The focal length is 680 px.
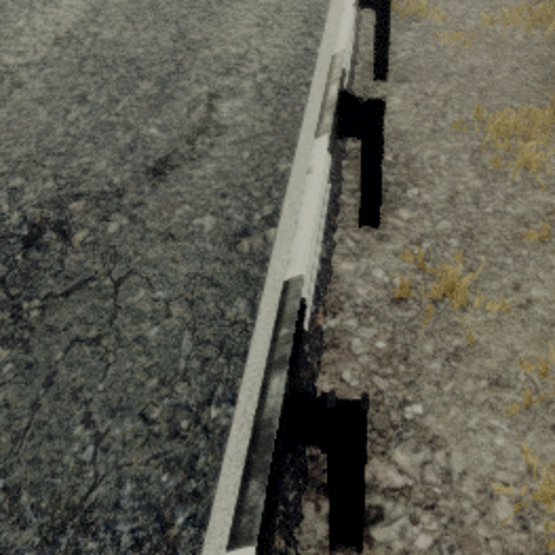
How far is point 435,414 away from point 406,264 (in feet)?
3.37

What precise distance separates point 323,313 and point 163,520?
1.34m

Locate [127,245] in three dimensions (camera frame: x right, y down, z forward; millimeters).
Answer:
(-824, -209, 3954)

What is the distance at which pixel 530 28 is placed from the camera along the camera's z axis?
247 inches

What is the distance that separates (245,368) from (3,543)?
1155 millimetres

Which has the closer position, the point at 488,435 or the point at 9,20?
the point at 488,435

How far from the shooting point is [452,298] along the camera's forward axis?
3.75m

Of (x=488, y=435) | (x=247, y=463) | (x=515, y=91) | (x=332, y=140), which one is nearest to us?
(x=247, y=463)

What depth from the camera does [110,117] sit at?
4988 mm

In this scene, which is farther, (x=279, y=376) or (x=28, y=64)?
(x=28, y=64)

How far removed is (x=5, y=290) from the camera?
372 centimetres

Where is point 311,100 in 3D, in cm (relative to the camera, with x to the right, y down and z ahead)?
(28, -142, 519)

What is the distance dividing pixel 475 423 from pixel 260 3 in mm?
5002

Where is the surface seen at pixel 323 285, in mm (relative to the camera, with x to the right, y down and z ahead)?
(281, 24, 3829)

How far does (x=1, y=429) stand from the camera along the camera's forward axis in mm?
3120

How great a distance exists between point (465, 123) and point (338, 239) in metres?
1.80

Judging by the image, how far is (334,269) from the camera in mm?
3955

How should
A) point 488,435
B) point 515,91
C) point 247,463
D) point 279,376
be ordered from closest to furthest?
point 247,463
point 279,376
point 488,435
point 515,91

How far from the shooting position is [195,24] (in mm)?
6222

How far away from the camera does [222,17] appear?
6337mm

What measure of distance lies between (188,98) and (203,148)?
2.42 ft

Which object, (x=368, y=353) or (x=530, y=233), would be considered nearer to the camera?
(x=368, y=353)

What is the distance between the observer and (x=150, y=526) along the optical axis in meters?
2.80
